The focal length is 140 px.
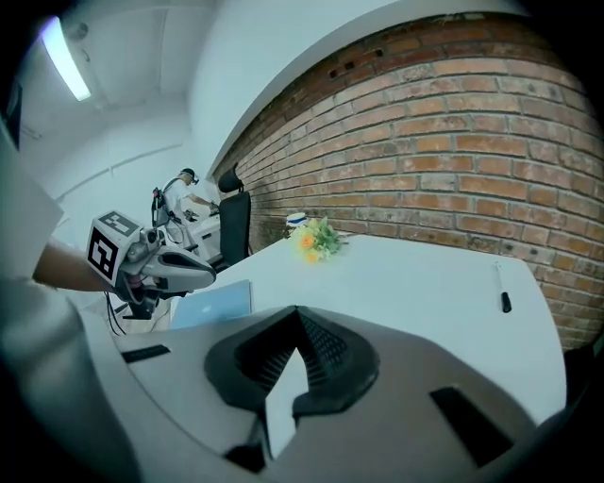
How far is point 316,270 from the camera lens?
1.166 ft

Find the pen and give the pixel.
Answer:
(500, 284)

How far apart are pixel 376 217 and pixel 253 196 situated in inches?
41.64

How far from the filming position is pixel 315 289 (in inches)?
11.58

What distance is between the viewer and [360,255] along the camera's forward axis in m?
0.37

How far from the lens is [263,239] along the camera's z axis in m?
1.44

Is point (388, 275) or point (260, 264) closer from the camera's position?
point (388, 275)

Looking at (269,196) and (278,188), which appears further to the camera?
(269,196)

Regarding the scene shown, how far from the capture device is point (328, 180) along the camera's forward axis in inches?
24.36

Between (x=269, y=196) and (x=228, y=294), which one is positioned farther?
(x=269, y=196)

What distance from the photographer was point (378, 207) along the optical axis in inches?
19.70

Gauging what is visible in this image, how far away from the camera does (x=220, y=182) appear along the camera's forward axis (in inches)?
38.47

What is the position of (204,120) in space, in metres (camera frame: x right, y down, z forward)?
(-1.041, -1.280, 1.107)

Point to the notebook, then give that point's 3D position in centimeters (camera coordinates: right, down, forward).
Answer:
[215, 305], at (-20.4, 16.3, 29.7)

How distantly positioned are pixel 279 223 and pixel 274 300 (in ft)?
2.73

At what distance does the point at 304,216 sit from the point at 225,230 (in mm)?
781

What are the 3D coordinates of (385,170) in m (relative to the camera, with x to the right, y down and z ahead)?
(0.297, -0.236, 0.427)

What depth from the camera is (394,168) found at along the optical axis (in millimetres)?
401

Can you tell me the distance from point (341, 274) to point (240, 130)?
1131mm
